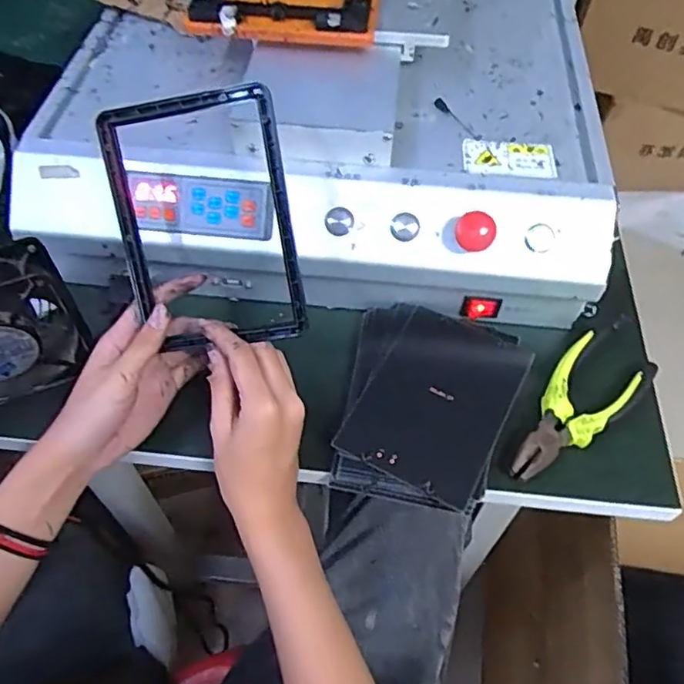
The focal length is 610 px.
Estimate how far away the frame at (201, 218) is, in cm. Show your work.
Edge pixels: (209, 89), (252, 343)
True size parallel to the image plane: about 17.4 cm
Apparent size = sqrt((252 - 209)^2 + (343 - 89)^2) = 258 px
Depth = focal length * true size / apparent size = 610 * 17.4 / 258 = 41.1 cm
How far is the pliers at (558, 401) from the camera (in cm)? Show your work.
Edge pixels: (518, 479), (650, 362)
True size parallel to the image plane: about 13.7 cm
Apparent size = sqrt((650 - 518)^2 + (479 - 362)^2) = 176 px
Depth = focal length * true size / apparent size = 610 * 13.7 / 176 = 47.5 cm
